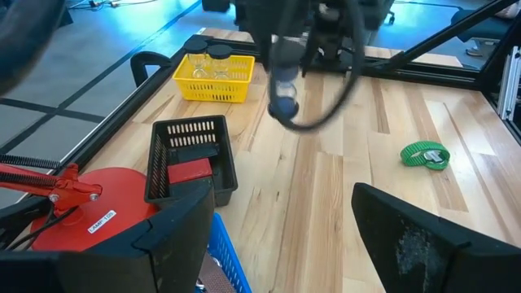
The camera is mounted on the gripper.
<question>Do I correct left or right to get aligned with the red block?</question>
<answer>Left</answer>
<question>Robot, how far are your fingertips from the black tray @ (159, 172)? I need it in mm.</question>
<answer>302 millimeters</answer>
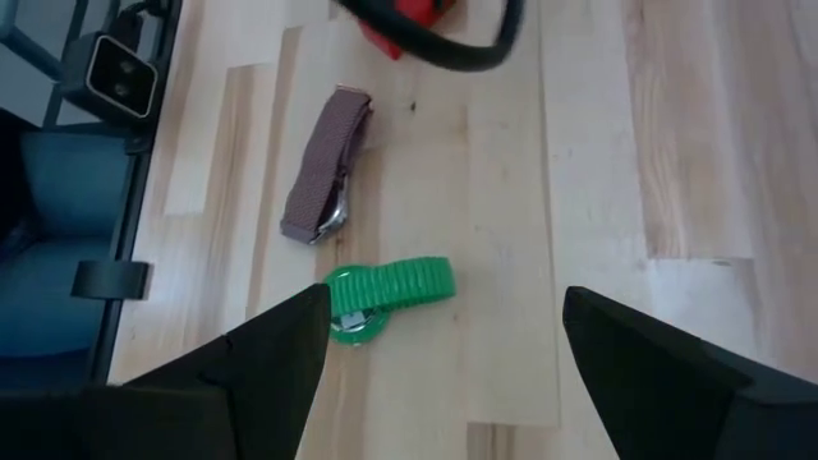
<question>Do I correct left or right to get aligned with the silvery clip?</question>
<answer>Left</answer>
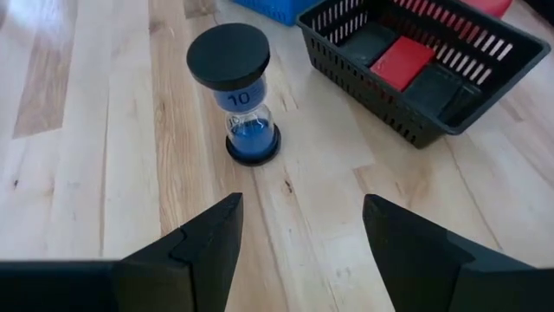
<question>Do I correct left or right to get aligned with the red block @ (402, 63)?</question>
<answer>Right</answer>
